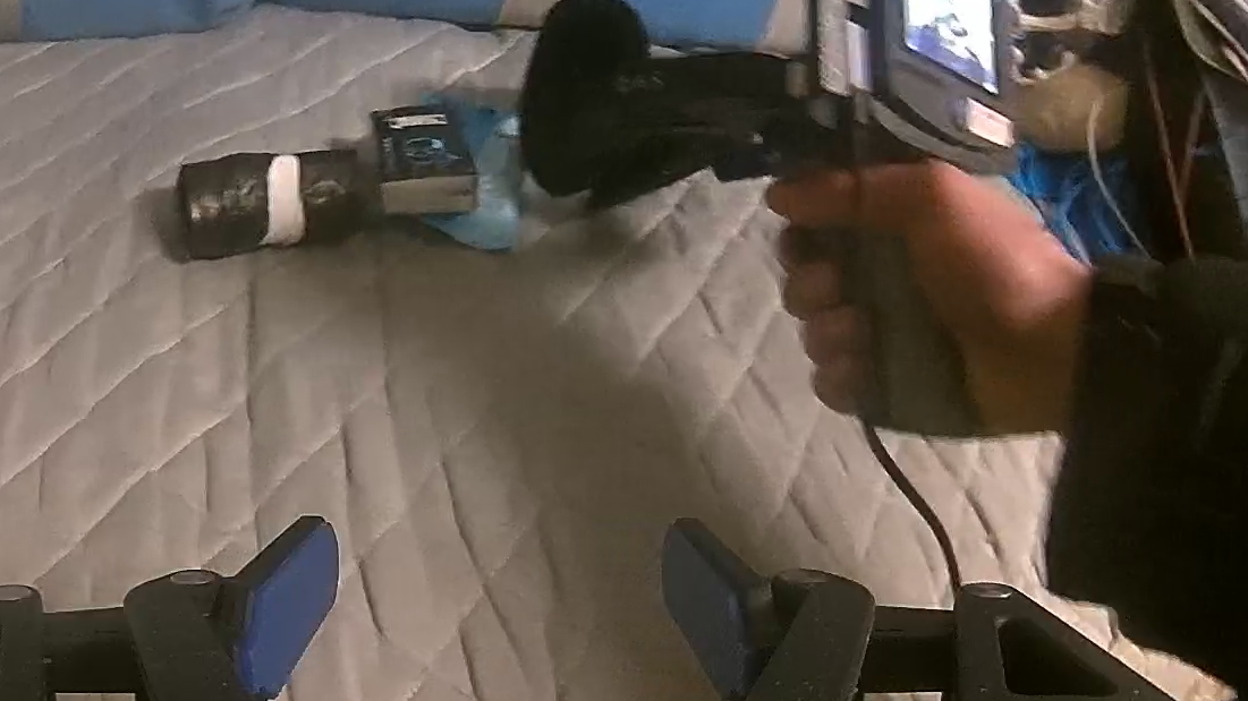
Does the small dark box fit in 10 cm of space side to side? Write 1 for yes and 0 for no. 1
